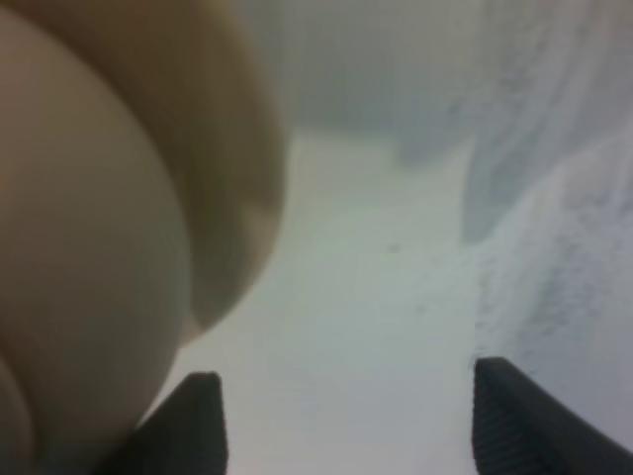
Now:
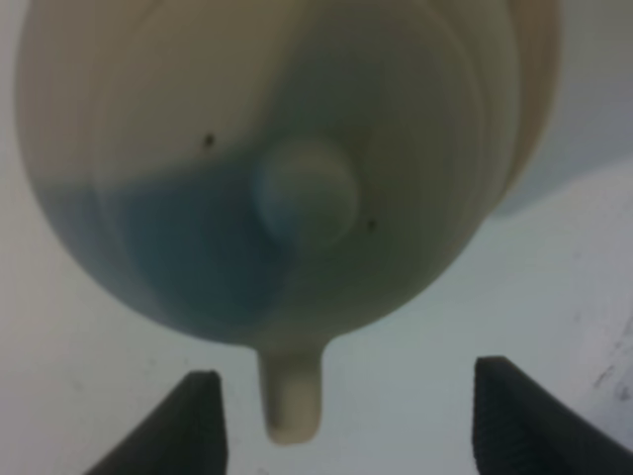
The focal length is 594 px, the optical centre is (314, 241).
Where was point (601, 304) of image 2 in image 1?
[448, 297]
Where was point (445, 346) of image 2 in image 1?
[290, 377]
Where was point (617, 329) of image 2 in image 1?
[475, 317]
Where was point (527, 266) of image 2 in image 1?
[349, 278]
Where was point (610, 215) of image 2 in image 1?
[424, 205]
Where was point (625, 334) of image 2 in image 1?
[486, 321]
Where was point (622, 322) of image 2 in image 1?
[478, 309]
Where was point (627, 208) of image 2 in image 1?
[441, 193]
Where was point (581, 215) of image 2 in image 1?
[389, 213]
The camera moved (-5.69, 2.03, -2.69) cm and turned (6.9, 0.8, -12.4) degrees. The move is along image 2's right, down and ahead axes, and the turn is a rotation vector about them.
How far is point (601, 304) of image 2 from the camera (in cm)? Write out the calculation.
Match in image 1: (448, 297)
Lens distortion: small
With the camera's turn undone = (448, 297) rotated by (-6.9, -0.8, 12.4) degrees = (419, 397)
Shift in x = 419 - 601 = -182 px
Pixels from centre = 419 - 314 = 105 px
Depth = (focal length * move right - pixels from centre * move ahead) / shift = (594 * (-5.69) - 105 * (-2.69)) / (-182) = (-3379.86 - (-282.45)) / (-182) = -3097.41 / (-182) = 17.0 cm
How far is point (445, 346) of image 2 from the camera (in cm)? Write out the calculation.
Match in image 1: (290, 377)
Lens distortion: small
With the camera's turn undone = (290, 377) rotated by (-6.9, -0.8, 12.4) degrees = (243, 445)
Shift in x = 243 - 445 = -202 px
Pixels from centre = 243 - 314 = -71 px
Depth = (focal length * move right - pixels from centre * move ahead) / shift = (594 * (-5.69) - (-71) * (-2.69)) / (-202) = (-3379.86 - 190.99) / (-202) = -3570.85 / (-202) = 17.7 cm
